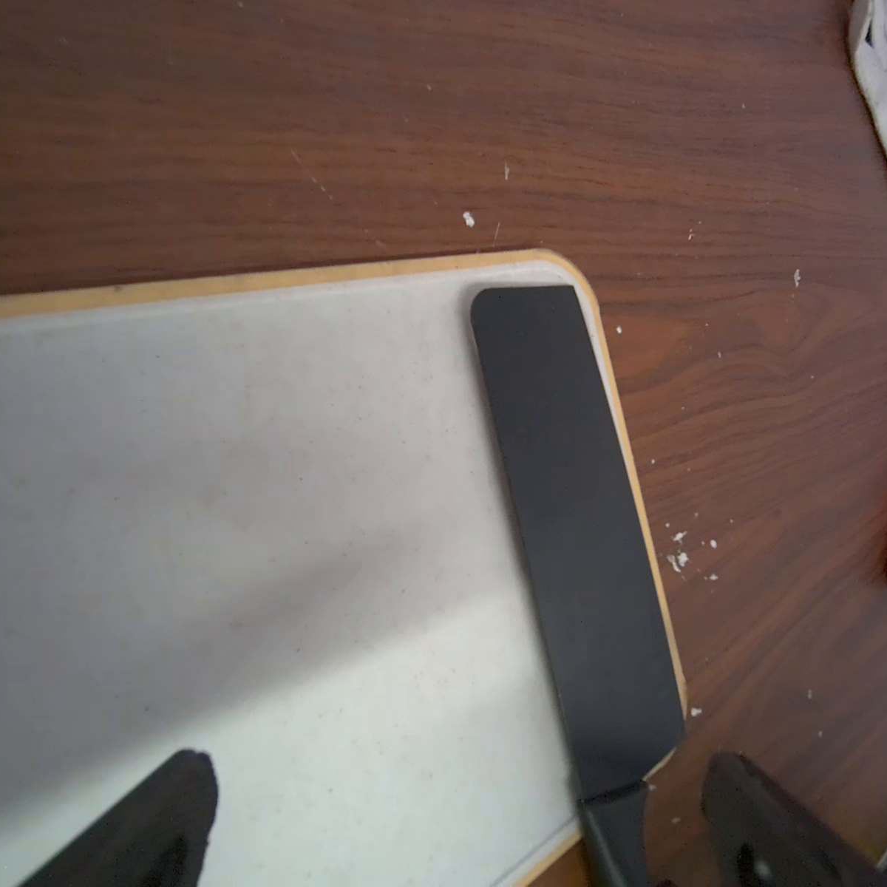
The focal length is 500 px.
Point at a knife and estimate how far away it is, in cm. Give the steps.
Position in the image: (557, 423)
Edges: (529, 287), (644, 810)
Span in the image = √((644 − 529)² + (810 − 287)²) = 535 px
Physical span ≈ 19.4 cm
Distance = focal length × physical span ÷ span in the image = 500 × 19.4 ÷ 535 = 18.1 cm
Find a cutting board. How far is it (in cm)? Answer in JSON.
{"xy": [128, 525], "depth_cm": 12.2}
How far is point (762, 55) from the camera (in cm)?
28.5
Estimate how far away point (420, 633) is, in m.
0.157
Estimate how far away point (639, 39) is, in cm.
23.2
